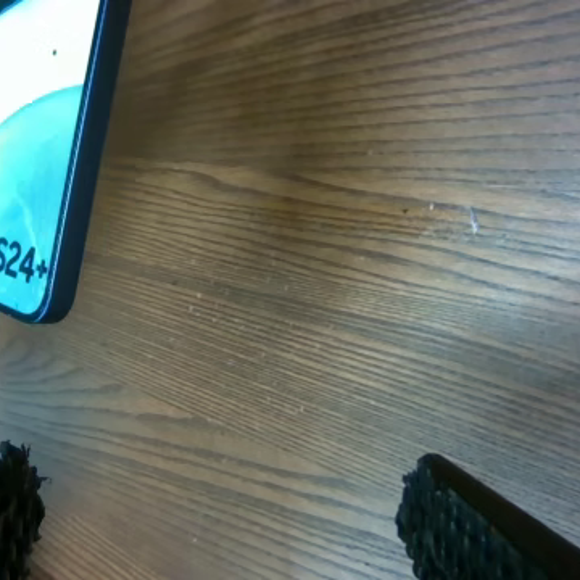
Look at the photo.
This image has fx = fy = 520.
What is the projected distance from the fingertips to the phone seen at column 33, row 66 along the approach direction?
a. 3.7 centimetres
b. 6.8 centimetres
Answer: b
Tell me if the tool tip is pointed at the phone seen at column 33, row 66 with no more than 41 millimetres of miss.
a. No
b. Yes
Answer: a
